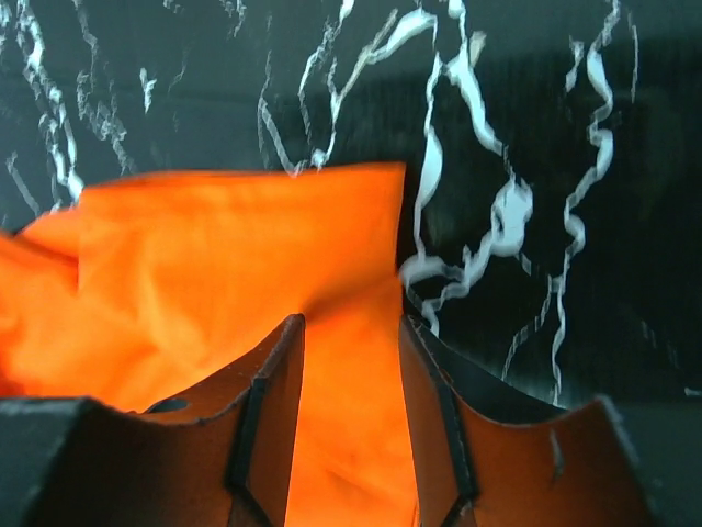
In this image, the depth of the point at (250, 154) is roughly 7 in.
The depth at the point at (524, 334) is 5 in.
The point at (163, 264) lies at roughly 7 in from the camera.
By my estimate, the point at (121, 396) is 9 in from the camera.
Relative to the camera, the point at (105, 188) sits at a depth of 7 in.
Of the point at (595, 372) and the point at (208, 120), the one sitting further away is the point at (208, 120).
